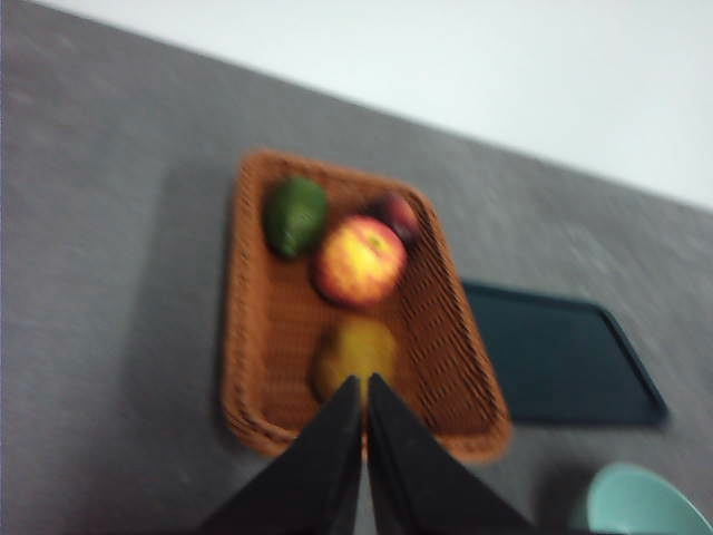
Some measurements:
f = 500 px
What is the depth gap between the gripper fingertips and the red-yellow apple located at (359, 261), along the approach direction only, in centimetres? 26.6 centimetres or so.
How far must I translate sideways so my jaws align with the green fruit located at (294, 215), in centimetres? 6.0 centimetres to the left, more or less.
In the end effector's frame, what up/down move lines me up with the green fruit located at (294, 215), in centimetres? The up/down move of the end effector in its own frame that lines it up with the green fruit located at (294, 215) is 3.5 centimetres down.
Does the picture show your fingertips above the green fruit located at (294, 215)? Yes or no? No.
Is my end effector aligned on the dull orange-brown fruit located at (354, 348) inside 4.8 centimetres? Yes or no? No
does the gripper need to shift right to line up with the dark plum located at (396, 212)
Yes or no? Yes
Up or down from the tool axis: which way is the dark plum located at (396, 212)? In the gripper frame, the vertical direction toward the dark plum located at (396, 212) is down.
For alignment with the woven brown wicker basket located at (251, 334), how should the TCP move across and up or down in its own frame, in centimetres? The sideways and vertical offset from the gripper's axis to the woven brown wicker basket located at (251, 334) is 7.5 centimetres to the left and 8.4 centimetres down.
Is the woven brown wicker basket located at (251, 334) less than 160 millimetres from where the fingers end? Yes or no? No
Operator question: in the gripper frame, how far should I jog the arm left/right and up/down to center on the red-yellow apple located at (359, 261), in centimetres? The alignment correction needed for the red-yellow apple located at (359, 261) in the gripper's frame is 0.6 centimetres to the left and 6.2 centimetres down.
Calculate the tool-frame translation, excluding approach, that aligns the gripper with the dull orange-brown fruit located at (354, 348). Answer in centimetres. Shift 0.8 centimetres to the left and 10.3 centimetres down.
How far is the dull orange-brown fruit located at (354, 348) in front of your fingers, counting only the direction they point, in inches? Roughly 8.0 inches ahead of the tips.
